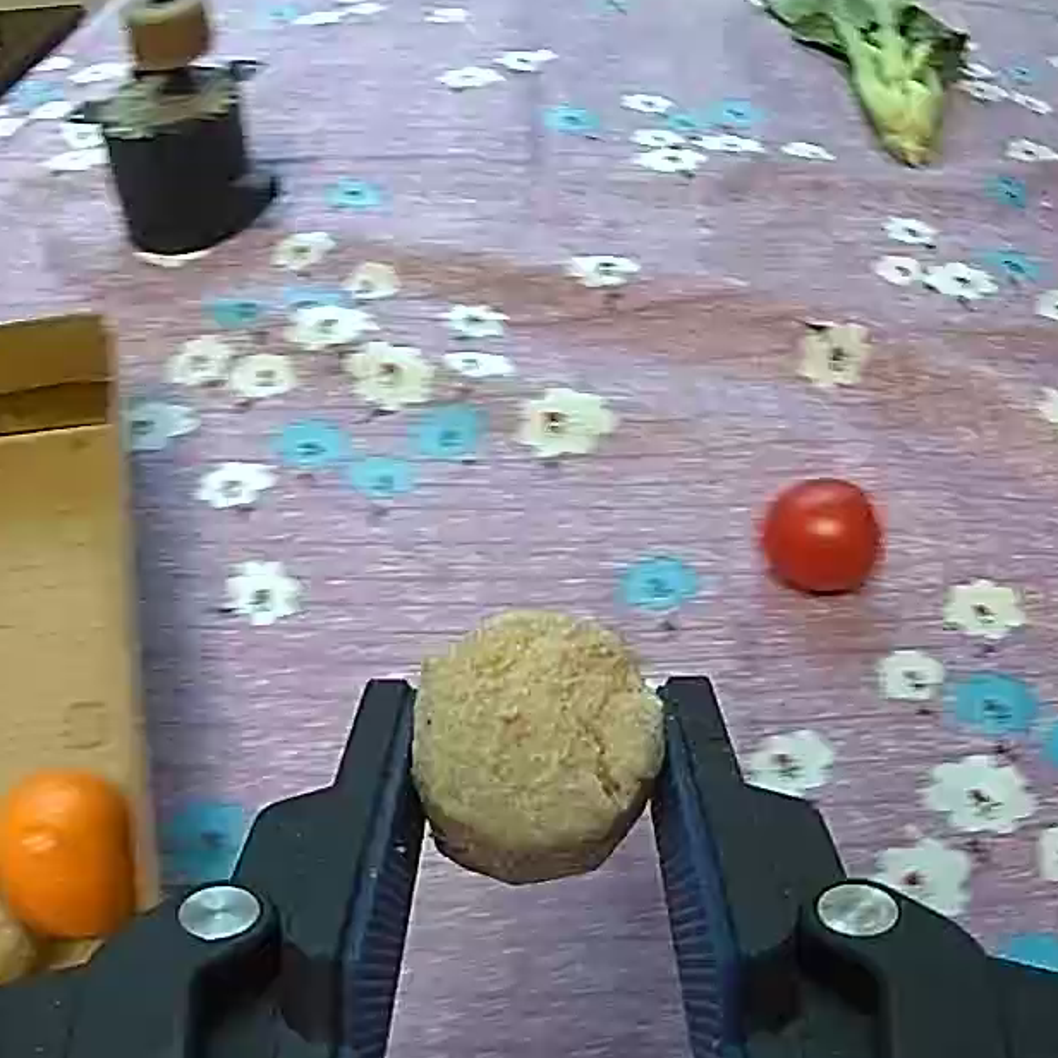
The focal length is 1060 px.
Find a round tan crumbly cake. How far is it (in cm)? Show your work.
Pixel: (533, 718)
Edge pixels: (536, 612), (536, 881)
Size in pixels = 881 - 612 = 269 px
True size: about 2.8 cm
Distance = focal length * true size / size in pixels = 1060 * 2.8 / 269 = 11.0 cm
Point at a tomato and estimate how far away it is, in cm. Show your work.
Pixel: (820, 531)
Edge pixels: (761, 536), (881, 536)
Size in pixels = 881 - 761 = 120 px
True size: about 3.2 cm
Distance = focal length * true size / size in pixels = 1060 * 3.2 / 120 = 28.3 cm
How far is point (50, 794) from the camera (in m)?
0.193
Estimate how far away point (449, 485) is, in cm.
30.3
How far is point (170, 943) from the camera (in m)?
0.075
